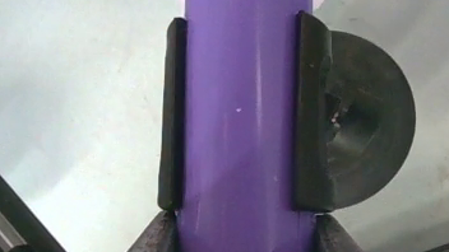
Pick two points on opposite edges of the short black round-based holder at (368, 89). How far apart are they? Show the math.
Physical size ≈ 9.3 cm
Edge pixels: (371, 42), (371, 196)
Apparent size = 196 − 42 = 154 px
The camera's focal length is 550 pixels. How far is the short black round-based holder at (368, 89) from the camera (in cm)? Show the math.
Depth = focal length × physical size / apparent size = 550 × 9.3 / 154 = 33.2 cm
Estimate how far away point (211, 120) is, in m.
0.121
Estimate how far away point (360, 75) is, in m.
0.326
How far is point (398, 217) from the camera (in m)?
0.417
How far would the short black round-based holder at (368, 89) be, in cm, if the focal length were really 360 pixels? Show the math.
Depth = focal length × physical size / apparent size = 360 × 9.3 / 154 = 21.7 cm
